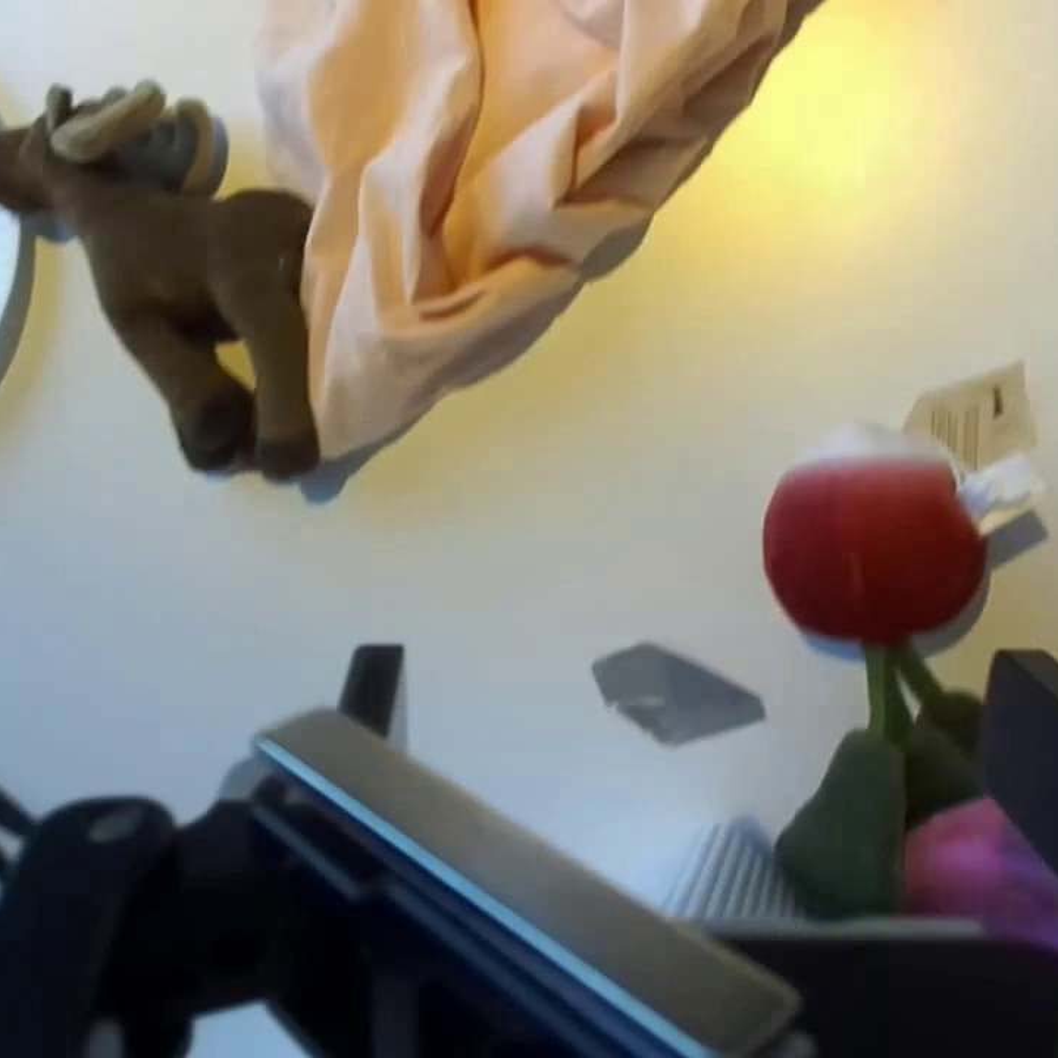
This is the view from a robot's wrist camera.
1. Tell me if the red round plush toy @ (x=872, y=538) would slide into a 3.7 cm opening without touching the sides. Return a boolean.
False
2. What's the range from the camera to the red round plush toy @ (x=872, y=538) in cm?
Roughly 38.2 cm.
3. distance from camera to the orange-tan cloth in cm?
Roughly 43.0 cm.
